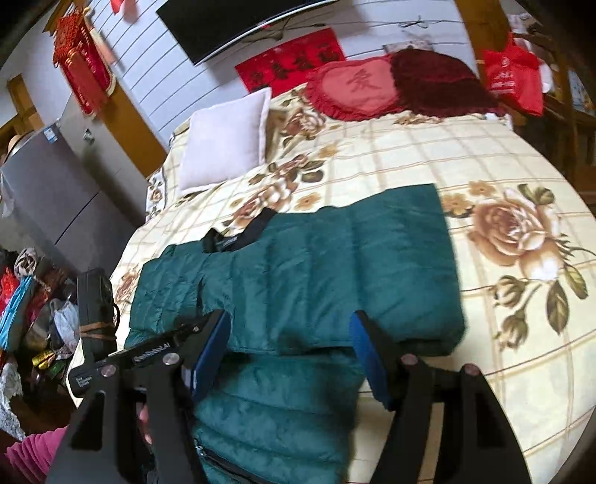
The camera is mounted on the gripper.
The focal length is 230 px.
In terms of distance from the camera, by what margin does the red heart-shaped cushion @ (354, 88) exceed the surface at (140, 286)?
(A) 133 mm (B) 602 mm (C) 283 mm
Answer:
(C) 283 mm
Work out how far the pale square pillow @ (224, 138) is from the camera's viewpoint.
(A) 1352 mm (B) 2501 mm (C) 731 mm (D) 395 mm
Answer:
(C) 731 mm
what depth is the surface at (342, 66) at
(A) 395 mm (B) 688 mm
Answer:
(B) 688 mm
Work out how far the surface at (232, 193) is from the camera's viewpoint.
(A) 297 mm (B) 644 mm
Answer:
(B) 644 mm
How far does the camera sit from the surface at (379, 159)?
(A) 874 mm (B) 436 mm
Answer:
(B) 436 mm
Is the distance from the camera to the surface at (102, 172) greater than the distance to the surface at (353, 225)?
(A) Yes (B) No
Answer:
(A) Yes
